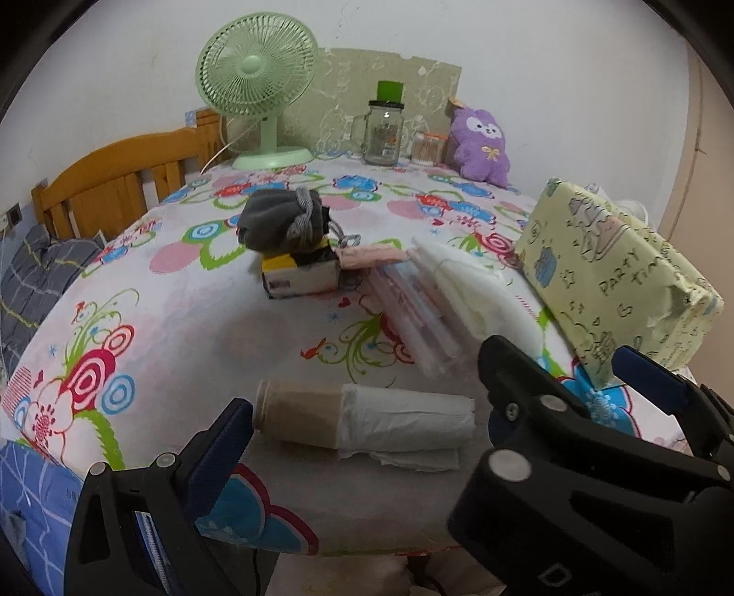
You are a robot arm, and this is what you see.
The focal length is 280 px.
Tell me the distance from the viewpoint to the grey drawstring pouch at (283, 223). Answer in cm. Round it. 16 cm
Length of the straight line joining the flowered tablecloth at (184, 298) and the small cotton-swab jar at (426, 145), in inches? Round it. 23 in
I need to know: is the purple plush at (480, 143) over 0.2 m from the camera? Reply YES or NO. YES
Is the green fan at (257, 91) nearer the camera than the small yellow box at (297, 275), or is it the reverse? the small yellow box
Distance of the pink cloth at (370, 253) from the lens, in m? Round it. 0.17 m
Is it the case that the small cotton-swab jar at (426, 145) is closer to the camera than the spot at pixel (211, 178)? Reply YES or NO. NO
